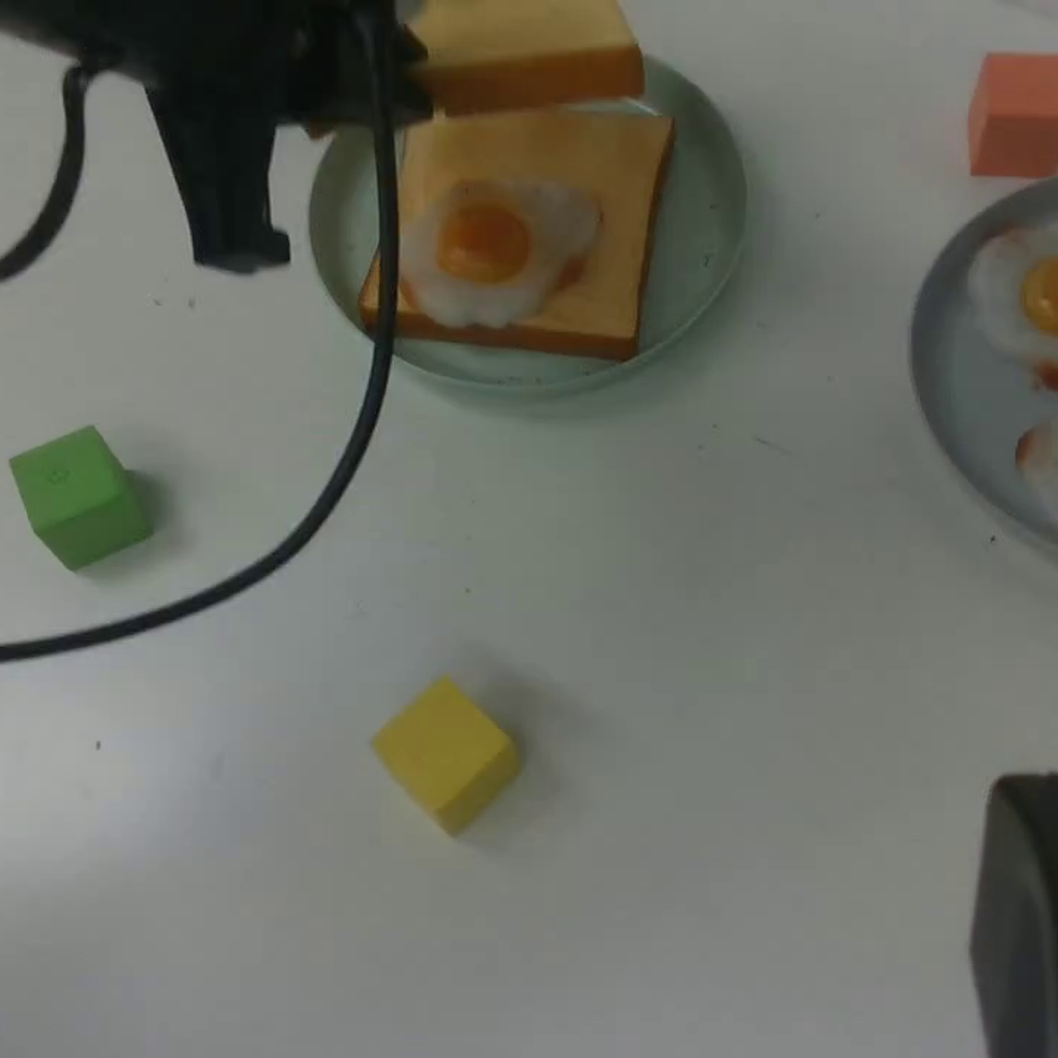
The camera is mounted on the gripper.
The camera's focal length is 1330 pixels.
Give your best guess for how wide the yellow cube at (445, 751) is.
=> approx. 1.7 inches
I'd like the distance from the camera to the yellow cube at (445, 751).
=> approx. 17.5 inches
Measure the width of the green cube at (74, 482) from the image.
=> approx. 1.5 inches
